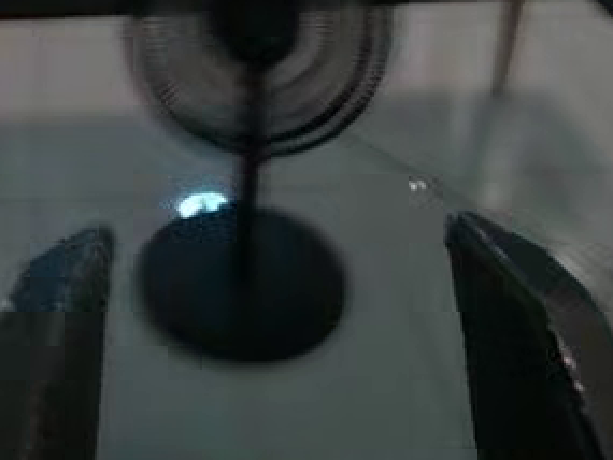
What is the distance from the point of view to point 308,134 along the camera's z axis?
100.6cm

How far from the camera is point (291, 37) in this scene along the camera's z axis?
0.969 m

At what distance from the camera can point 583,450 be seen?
0.077 meters

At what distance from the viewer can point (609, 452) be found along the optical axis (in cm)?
7.5

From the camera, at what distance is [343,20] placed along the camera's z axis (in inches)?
38.86

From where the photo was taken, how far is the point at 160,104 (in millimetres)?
958

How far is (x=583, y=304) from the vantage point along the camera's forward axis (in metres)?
0.091

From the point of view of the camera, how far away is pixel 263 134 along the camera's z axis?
0.990m

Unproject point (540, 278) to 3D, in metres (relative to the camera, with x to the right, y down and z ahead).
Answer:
(0.024, 0.005, 0.096)

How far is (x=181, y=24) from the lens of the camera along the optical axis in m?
0.945
